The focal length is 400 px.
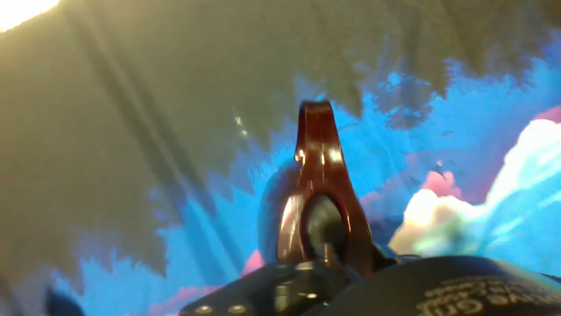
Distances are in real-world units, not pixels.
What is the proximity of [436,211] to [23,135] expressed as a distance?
1.490 feet

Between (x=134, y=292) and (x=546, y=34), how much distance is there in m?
0.54

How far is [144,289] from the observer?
1.400ft

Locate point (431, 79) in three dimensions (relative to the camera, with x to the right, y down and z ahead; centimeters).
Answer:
(16.2, -8.9, 44.2)

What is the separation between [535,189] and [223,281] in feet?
1.19

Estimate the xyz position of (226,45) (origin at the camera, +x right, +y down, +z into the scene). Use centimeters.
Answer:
(-6.5, -12.4, 43.1)

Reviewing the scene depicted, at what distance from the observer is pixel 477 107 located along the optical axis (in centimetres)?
44.5

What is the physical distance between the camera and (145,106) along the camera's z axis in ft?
1.40

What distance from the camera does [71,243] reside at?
424 mm

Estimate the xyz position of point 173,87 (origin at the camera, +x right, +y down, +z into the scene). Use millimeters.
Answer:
(-121, -78, 428)

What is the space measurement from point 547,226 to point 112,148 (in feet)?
1.60

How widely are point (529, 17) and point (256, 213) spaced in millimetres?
377

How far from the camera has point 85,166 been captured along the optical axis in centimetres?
42.4

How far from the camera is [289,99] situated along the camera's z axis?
435mm

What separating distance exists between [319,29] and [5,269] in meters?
0.42

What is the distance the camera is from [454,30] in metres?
0.44

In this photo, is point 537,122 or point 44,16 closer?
point 44,16

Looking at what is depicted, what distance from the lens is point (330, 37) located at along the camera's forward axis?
0.44m

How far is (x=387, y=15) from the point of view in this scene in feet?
1.44
